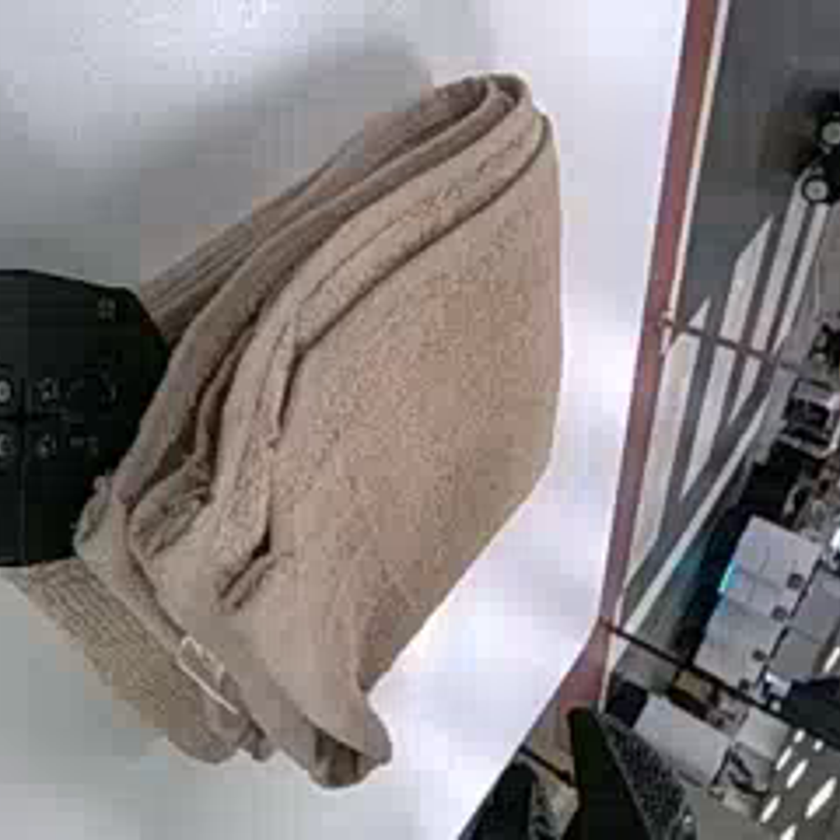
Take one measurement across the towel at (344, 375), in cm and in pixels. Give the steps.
Real span ~ 24.6 cm
Endpoints: (159, 725), (502, 79)
Span in pixels = sqrt((502 - 159)**2 + (725 - 79)**2) = 731 px
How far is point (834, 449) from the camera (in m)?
6.769
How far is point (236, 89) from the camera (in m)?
0.239
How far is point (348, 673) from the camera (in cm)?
27.1
